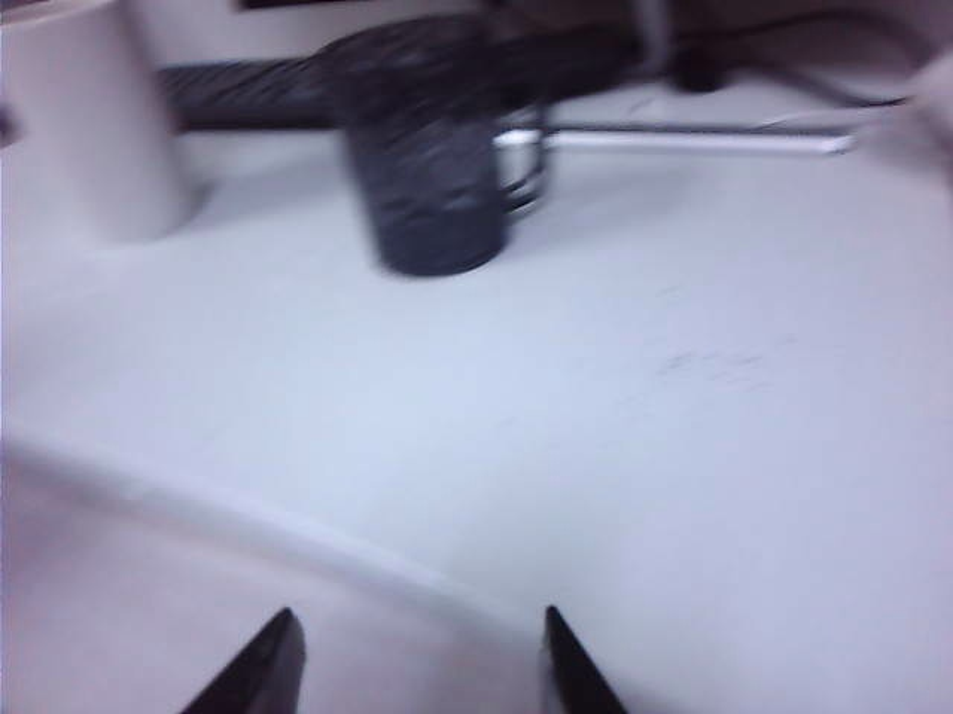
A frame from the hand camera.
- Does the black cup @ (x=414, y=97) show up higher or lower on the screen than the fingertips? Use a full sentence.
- The black cup @ (x=414, y=97) is higher in the camera image.
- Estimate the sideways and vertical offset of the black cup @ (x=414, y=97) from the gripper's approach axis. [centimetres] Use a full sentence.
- In the tool frame, pointing the fingers straight at the black cup @ (x=414, y=97) calls for a shift of 2.5 centimetres left and 2.6 centimetres up.
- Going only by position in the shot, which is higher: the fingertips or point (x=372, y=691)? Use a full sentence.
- In the shot, the fingertips appear higher than point (x=372, y=691).
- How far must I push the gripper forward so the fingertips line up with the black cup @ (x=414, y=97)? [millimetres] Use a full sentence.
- The forward distance from the fingertips along the tool axis to the black cup @ (x=414, y=97) is 231 millimetres.
